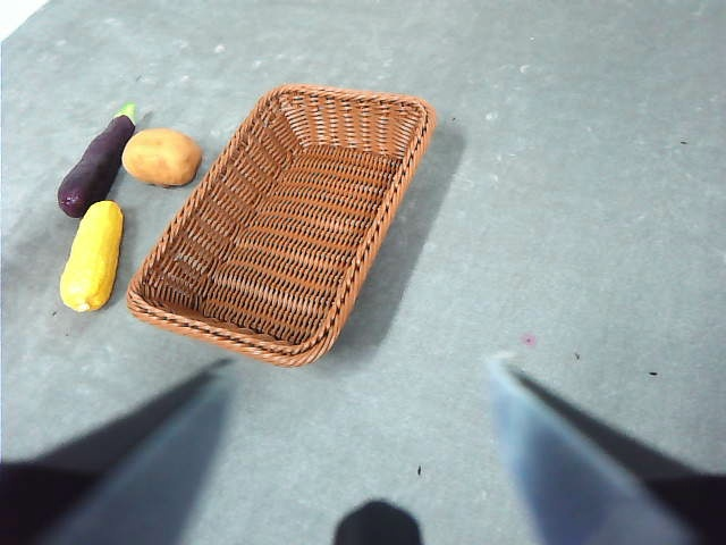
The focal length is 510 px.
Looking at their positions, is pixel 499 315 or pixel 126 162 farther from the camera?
pixel 126 162

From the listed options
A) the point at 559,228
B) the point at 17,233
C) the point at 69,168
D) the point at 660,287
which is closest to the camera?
the point at 660,287

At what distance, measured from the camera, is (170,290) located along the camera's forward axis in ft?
1.501

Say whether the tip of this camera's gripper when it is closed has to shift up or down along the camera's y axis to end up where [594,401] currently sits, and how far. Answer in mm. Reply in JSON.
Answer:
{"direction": "down", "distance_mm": 70}

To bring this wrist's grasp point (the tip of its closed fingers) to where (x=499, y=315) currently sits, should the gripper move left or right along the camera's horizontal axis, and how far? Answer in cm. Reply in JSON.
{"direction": "right", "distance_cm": 10.6}

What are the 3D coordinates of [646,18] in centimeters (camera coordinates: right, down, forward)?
(31.8, -29.3, 59.6)

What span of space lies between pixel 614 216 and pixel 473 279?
139 mm

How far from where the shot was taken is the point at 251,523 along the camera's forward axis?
0.174ft

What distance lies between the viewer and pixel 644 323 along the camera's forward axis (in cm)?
40.1

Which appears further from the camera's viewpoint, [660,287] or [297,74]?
[297,74]

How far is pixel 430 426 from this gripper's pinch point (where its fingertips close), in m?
0.043

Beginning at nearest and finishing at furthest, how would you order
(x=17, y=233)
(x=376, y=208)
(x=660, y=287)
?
1. (x=660, y=287)
2. (x=376, y=208)
3. (x=17, y=233)

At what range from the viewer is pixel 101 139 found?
0.599 m

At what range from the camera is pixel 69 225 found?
0.575 metres

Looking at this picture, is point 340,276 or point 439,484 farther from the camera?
point 340,276

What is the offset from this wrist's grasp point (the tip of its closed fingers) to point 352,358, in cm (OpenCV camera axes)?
(-1.6, 4.7, 29.2)

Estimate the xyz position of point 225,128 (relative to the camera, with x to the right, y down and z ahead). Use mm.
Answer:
(-177, -171, 618)

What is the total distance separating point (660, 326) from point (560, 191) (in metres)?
0.152

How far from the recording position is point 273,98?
1.755ft

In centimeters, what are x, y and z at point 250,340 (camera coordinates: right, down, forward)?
(-9.0, 5.1, 37.7)

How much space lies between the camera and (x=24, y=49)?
819 mm

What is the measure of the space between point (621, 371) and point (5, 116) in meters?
0.831

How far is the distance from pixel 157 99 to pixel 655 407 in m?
0.656

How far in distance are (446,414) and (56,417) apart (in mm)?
337

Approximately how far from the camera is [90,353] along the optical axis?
0.477 metres

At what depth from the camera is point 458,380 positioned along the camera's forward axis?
40.1cm

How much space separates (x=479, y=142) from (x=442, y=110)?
0.218 ft
